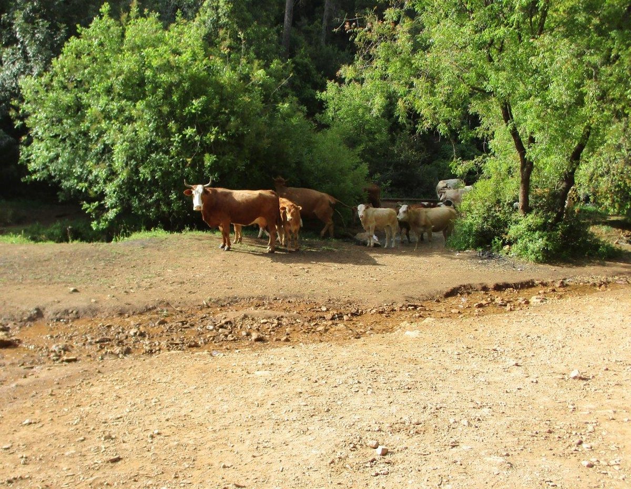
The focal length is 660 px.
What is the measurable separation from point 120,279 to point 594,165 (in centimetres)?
1022

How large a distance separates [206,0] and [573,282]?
17803 mm

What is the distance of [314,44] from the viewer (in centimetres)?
3403

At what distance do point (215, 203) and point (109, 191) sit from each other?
3654mm

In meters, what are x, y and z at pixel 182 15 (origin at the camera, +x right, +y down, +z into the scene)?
(-5.67, -9.77, 28.06)

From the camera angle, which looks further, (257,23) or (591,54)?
(257,23)

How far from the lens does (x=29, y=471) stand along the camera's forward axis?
557 centimetres

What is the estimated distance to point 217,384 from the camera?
7.55 metres

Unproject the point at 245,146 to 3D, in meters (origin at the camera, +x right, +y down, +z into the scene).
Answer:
(-1.69, -2.39, 16.00)

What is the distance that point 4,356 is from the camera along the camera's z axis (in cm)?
839

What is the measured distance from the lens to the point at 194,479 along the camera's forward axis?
550cm

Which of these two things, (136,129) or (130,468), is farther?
(136,129)

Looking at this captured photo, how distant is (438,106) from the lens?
16.1 metres

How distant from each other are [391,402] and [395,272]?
6.54m

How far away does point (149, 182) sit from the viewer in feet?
53.0

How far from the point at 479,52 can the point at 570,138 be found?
9.31ft

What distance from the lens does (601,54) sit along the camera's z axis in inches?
528

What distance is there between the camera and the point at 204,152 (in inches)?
626

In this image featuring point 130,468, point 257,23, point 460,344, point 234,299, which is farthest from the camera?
point 257,23

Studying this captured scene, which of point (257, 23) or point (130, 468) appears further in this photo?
point (257, 23)

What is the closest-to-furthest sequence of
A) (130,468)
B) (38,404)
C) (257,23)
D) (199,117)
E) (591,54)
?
1. (130,468)
2. (38,404)
3. (591,54)
4. (199,117)
5. (257,23)

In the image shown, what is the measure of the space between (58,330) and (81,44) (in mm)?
11148

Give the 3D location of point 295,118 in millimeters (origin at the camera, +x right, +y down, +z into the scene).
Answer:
(-531, -3407, 17719)
